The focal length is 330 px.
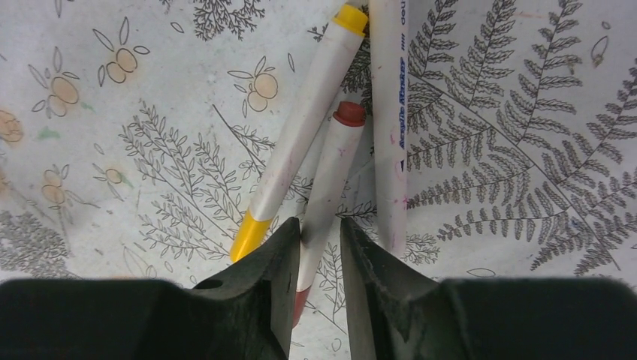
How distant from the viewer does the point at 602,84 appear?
0.113m

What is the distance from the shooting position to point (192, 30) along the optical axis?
0.126m

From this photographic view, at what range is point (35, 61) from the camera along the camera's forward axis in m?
0.141

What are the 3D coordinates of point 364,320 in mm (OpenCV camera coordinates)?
(9, 29, 68)

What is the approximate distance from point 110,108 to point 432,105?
0.140 m

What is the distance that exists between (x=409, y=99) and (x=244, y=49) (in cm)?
6.7

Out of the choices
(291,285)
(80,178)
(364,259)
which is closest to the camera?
(364,259)

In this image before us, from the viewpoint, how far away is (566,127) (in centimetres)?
12.0

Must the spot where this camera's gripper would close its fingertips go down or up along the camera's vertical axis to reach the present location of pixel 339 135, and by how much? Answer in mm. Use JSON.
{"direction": "up", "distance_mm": 37}

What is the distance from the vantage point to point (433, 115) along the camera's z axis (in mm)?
126

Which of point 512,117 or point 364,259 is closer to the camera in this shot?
point 364,259

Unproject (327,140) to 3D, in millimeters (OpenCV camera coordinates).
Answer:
(2, -17, 129)

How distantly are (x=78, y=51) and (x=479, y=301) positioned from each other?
173 millimetres

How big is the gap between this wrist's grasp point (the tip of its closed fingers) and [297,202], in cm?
1.4

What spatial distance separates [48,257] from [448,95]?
23.7cm

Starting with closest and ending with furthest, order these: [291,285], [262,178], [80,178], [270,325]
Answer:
[270,325] < [291,285] < [262,178] < [80,178]

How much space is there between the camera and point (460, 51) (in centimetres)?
11.5

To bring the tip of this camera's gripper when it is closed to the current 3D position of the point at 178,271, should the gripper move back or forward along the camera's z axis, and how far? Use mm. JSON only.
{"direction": "forward", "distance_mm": 32}

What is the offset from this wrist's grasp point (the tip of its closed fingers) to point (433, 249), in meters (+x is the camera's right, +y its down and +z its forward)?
(0.053, 0.012, 0.001)

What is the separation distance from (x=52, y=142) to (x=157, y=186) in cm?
5.6

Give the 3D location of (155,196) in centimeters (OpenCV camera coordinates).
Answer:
(-8.4, 0.6, 16.2)

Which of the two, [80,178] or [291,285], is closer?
[291,285]

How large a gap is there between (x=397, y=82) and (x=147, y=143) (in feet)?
0.378

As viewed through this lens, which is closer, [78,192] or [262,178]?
[262,178]

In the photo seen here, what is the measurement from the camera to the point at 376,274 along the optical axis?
8.1 centimetres

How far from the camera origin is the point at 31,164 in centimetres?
16.6

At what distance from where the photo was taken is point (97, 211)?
0.565 feet
